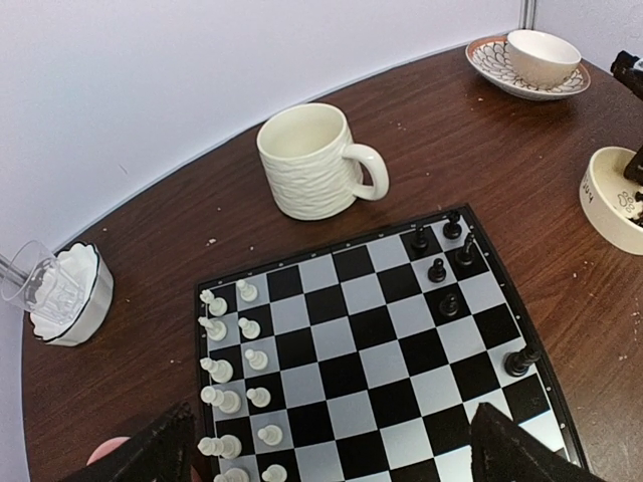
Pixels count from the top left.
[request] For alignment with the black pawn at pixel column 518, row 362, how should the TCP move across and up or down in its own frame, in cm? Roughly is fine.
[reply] Aligning the claw with the black pawn at pixel column 518, row 362 in the gripper's frame takes 13 cm to the right and 7 cm down.
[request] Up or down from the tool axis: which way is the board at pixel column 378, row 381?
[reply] For pointing at the board at pixel column 378, row 381, the required vertical shift in the end effector's frame is down.
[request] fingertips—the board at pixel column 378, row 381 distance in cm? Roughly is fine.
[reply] 16 cm from the fingertips.
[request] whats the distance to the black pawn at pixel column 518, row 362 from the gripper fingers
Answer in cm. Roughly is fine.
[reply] Close to 17 cm.
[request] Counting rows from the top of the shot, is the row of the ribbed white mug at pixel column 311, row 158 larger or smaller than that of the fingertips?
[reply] The row number is smaller for the ribbed white mug at pixel column 311, row 158.
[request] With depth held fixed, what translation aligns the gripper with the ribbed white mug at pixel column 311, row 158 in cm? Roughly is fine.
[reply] Translate 2 cm to the left and 4 cm up.
